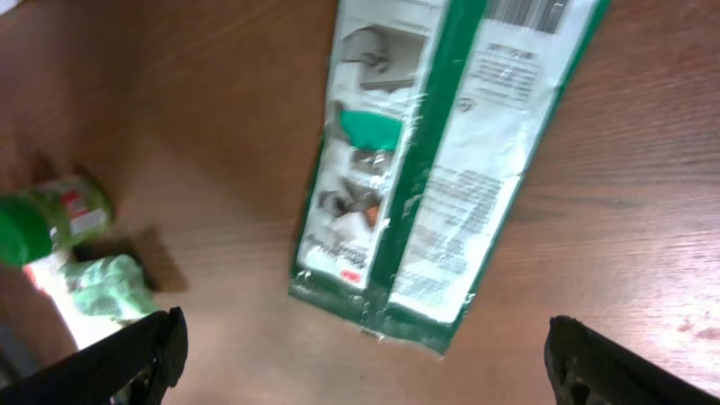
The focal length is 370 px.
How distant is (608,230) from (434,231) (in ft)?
0.34

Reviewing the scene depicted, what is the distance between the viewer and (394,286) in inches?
11.20

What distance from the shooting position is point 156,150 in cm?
33.8

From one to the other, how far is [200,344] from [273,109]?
0.30 m

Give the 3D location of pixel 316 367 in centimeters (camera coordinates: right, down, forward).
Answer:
(-3.9, 16.2, 35.5)

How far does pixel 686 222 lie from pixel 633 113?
6.9cm

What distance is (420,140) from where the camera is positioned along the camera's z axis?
0.24 metres

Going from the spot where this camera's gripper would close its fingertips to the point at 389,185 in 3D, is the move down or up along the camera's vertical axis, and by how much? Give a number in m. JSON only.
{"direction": "up", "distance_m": 0.046}

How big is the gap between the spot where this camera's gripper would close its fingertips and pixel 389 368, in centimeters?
25.3

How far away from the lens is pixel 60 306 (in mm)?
442

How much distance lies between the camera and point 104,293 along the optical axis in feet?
1.27

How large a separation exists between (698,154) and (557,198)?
69 mm

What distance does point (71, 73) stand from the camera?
34.8cm

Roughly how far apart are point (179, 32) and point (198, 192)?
13.6 centimetres

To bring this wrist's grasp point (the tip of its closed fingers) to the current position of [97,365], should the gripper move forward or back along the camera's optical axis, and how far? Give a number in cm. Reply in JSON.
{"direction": "back", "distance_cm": 2.7}

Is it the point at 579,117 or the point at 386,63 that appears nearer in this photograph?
the point at 579,117

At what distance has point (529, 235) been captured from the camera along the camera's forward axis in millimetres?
236

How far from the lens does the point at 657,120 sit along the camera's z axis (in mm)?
191

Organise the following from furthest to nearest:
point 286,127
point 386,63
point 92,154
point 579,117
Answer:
point 92,154 > point 286,127 > point 386,63 > point 579,117

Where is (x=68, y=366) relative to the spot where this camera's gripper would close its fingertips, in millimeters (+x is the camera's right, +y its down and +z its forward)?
(-52, -5, -29)

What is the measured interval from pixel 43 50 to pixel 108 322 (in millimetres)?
294

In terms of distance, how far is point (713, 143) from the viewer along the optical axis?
0.610ft

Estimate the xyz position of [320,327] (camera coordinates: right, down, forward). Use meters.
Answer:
(-0.034, 0.117, 0.336)

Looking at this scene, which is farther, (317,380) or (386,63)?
(317,380)

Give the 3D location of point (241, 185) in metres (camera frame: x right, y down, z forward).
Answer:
(-0.099, -0.014, 0.314)

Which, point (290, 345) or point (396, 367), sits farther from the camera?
point (290, 345)

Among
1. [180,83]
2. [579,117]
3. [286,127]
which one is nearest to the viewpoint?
[579,117]
